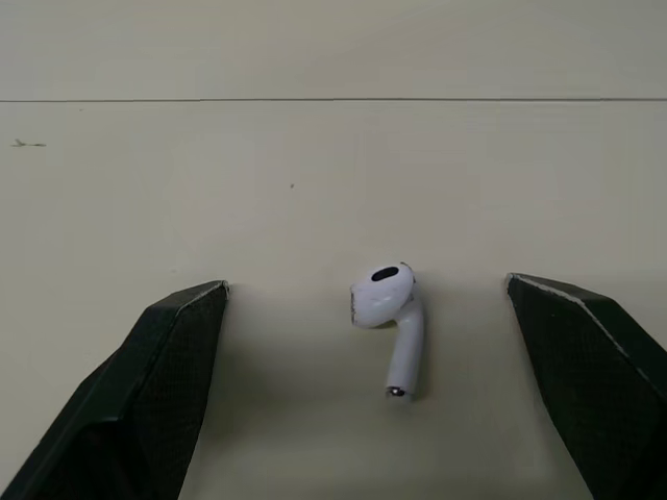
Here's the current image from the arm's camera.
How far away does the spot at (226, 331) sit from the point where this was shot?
3.8 inches
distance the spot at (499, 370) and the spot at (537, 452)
0.7 inches
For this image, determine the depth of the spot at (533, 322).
3.4 inches
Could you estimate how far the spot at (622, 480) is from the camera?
2.5 inches
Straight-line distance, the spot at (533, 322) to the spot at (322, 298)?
1.9 inches
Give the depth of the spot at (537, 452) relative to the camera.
3.3 inches
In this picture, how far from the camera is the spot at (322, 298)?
3.9 inches
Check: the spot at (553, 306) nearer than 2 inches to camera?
no
